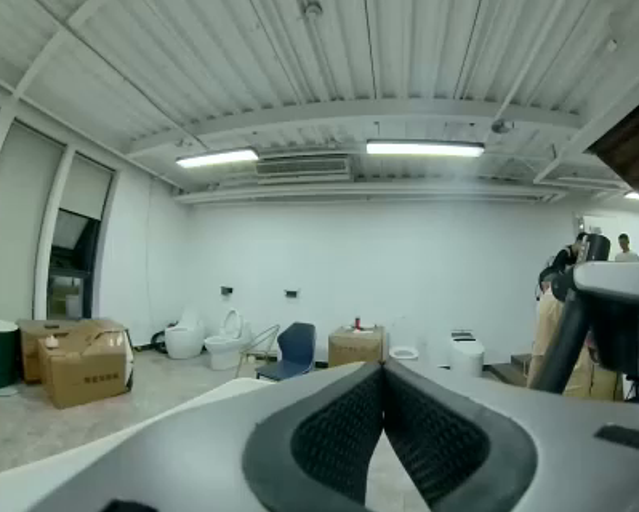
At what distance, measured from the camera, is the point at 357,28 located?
48.73 inches

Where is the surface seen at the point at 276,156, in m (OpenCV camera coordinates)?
(-0.542, -1.173, 2.781)

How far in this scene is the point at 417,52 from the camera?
4.354 feet

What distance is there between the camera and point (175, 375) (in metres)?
2.752

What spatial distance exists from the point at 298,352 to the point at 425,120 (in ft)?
8.576

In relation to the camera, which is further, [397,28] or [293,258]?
[293,258]

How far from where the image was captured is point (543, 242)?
254.0 cm

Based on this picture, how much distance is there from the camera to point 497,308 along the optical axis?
267.2 centimetres

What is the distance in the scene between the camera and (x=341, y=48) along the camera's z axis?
1.429 metres

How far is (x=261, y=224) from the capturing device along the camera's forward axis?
3901mm

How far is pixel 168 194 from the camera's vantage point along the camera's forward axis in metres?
3.942

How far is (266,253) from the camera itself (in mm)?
3804

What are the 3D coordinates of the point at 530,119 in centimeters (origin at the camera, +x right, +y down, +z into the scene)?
(183.0, -125.8, 142.7)

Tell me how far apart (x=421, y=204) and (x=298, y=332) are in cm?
238.4

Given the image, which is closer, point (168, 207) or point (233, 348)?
point (233, 348)

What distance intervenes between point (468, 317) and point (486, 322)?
0.269 m

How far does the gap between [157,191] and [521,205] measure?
5.736 meters

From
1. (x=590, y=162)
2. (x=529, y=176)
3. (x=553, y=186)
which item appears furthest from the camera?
(x=529, y=176)

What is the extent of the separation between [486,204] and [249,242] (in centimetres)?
370.5

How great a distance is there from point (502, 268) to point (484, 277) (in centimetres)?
30.7

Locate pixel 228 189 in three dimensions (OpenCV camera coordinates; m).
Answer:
(-1.405, -0.985, 3.625)

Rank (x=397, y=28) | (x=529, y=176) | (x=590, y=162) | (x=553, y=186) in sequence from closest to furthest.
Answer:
(x=397, y=28), (x=590, y=162), (x=553, y=186), (x=529, y=176)

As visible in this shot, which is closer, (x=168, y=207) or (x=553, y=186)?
(x=553, y=186)
